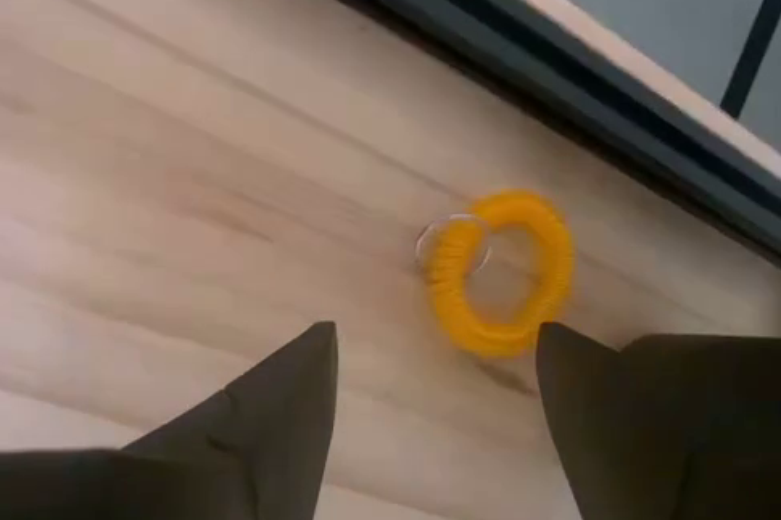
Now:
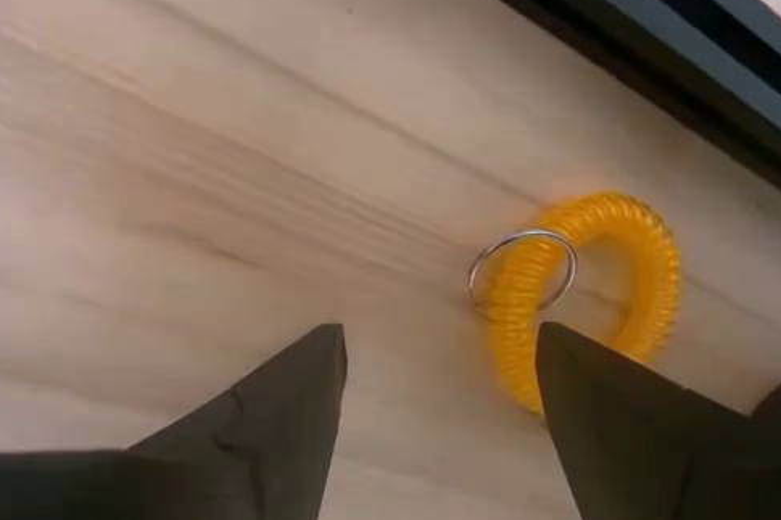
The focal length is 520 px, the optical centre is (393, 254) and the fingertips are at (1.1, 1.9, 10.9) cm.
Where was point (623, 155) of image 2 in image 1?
[525, 164]
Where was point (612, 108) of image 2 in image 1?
[517, 131]
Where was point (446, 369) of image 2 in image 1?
[400, 316]
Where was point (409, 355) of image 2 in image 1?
[374, 305]
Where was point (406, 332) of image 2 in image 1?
[372, 289]
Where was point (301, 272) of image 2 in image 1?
[300, 246]
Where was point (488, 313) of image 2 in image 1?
[428, 274]
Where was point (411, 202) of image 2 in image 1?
[374, 197]
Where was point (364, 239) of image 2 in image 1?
[343, 223]
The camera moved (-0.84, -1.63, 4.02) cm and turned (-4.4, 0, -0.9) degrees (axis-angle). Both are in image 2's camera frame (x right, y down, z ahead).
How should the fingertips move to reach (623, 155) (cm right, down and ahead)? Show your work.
Match in image 1: (525, 164)
Lens distortion: small
Without the rotation = (525, 164) rotated by (4.4, 0, 0.9) degrees = (529, 124)
Parallax in x = 529 − 623 = -94 px
Pixels from centre = 529 − 393 = 136 px
Depth = (focal length × move right − pixels from centre × move ahead) ÷ parallax = (520 × (-0.84) − 136 × 4.02) ÷ (-94) = (-436.8 − 546.72) ÷ (-94) = -983.52 ÷ (-94) = 10.5 cm
Right of the camera = (x − centre x) × depth ÷ focal length = (623 − 393) × 10.5 ÷ 520 = 4.6 cm
Down from the camera = (y − centre y) × depth ÷ focal length = (155 − 254) × 10.5 ÷ 520 = -2.0 cm
From the fingertips = (right, down, depth) − fingertips = (4.6, -2.0, 10.5) − (1.1, 1.9, 10.9) = (3.5, -3.9, -0.4) cm
Between the fingers? no
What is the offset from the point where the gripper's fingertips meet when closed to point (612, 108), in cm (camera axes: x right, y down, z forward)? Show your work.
Match in image 1: (517, 131)
Lens distortion: small
Without the rotation = (517, 131) rotated by (4.4, 0, 0.9) degrees = (522, 90)
Parallax in x = 522 − 612 = -90 px
Pixels from centre = 522 − 393 = 129 px
Depth = (focal length × move right − pixels from centre × move ahead) ÷ parallax = (520 × (-0.84) − 129 × 4.02) ÷ (-90) = (-436.8 − 518.58) ÷ (-90) = -955.38 ÷ (-90) = 10.6 cm
Right of the camera = (x − centre x) × depth ÷ focal length = (612 − 393) × 10.6 ÷ 520 = 4.5 cm
Down from the camera = (y − centre y) × depth ÷ focal length = (108 − 254) × 10.6 ÷ 520 = -3.0 cm
From the fingertips = (right, down, depth) − fingertips = (4.5, -3.0, 10.6) − (1.1, 1.9, 10.9) = (3.4, -4.9, -0.3) cm
Between the fingers? no
